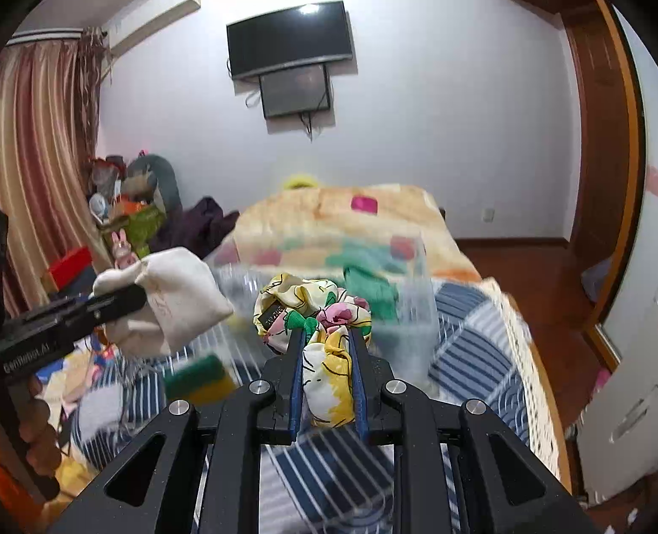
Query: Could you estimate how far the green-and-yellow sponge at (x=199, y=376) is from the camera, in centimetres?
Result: 18.8 cm.
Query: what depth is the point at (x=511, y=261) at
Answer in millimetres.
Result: 1493 mm.
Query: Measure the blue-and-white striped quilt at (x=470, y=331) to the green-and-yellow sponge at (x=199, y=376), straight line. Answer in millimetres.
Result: 256 mm.
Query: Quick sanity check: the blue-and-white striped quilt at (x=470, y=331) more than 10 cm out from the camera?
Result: Yep.
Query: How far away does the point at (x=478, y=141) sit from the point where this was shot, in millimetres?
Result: 1325 mm.
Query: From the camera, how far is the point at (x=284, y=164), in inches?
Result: 59.9 in.
